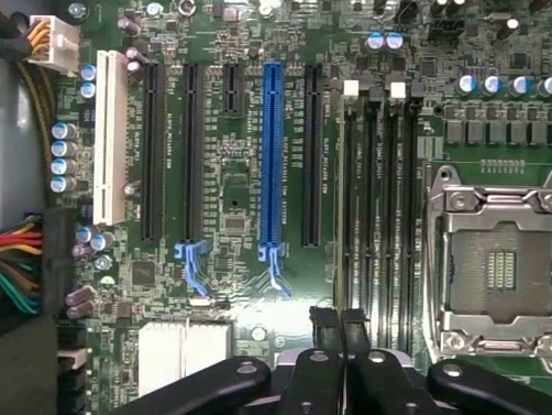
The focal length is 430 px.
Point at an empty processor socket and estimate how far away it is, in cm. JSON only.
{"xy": [501, 268], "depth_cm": 21.5}
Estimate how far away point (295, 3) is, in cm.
22.2
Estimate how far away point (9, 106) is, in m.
0.203
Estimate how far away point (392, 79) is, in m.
0.217
